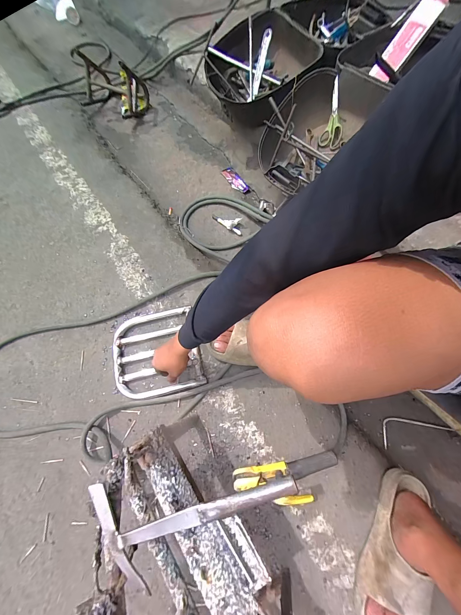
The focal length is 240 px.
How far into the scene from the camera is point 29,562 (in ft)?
1.794

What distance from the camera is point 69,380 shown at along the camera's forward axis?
2.276 feet

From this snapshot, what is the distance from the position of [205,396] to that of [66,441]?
37.7cm

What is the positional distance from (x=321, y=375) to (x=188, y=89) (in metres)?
1.450

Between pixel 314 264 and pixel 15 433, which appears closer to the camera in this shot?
pixel 314 264

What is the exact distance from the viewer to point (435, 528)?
17.89 inches

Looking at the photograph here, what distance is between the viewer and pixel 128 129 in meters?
1.188

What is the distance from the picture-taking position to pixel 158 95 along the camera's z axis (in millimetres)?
1249

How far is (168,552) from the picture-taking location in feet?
1.168

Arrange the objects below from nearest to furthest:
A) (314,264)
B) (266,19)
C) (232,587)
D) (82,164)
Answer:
(314,264), (232,587), (266,19), (82,164)

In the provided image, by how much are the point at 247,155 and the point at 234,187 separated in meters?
0.152

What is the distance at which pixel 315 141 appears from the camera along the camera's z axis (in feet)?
2.899

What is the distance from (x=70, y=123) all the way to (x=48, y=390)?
118.2 cm

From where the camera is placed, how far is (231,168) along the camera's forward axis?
3.449ft

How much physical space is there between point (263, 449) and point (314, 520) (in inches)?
7.13

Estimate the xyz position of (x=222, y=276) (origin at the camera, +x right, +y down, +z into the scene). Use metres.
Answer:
(-0.013, -0.049, 0.381)

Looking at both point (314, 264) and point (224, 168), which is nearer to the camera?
point (314, 264)

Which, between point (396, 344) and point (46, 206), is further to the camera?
point (46, 206)

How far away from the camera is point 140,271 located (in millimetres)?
820

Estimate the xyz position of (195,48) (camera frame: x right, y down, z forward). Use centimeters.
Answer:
(-16.0, -117.2, 109.3)

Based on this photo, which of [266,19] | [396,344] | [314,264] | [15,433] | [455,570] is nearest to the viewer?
[396,344]

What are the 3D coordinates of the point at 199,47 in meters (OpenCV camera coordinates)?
(-0.140, -1.183, 1.100)

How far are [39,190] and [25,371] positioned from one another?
2.430 ft
